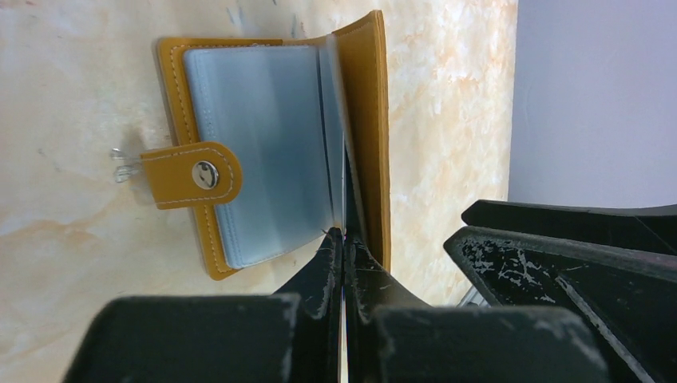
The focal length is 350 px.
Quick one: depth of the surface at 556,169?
About 50.5 cm.
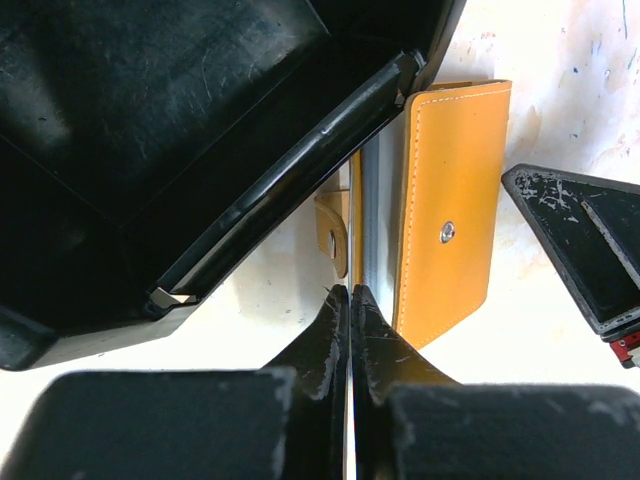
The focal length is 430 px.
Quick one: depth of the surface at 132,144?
About 14.0 cm.
